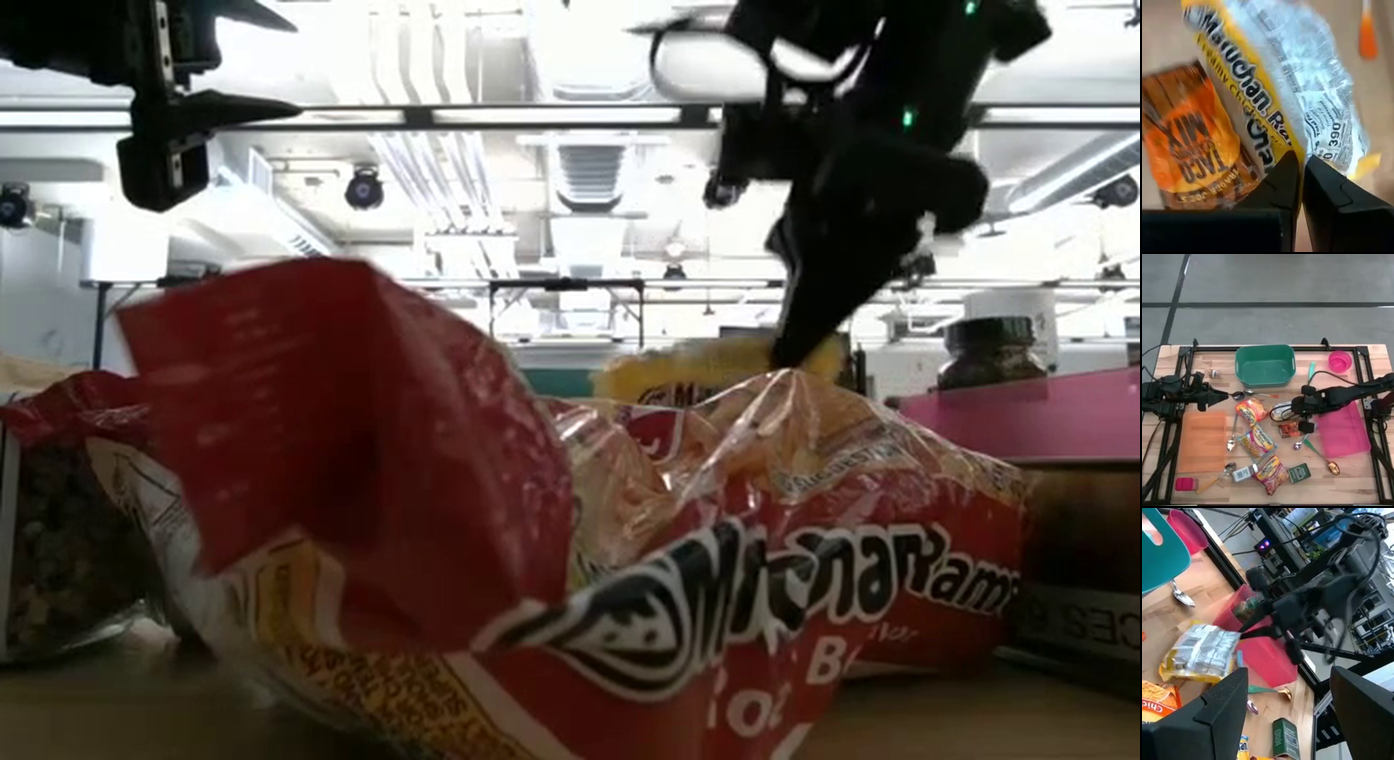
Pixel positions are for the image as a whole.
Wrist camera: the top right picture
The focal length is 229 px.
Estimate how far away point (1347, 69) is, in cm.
20.9
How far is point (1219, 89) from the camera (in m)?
0.17
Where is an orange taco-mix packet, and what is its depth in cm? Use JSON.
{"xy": [1191, 140], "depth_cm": 16.8}
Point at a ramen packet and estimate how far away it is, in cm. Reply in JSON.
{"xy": [1304, 152], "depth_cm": 10.1}
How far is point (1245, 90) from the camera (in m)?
0.11
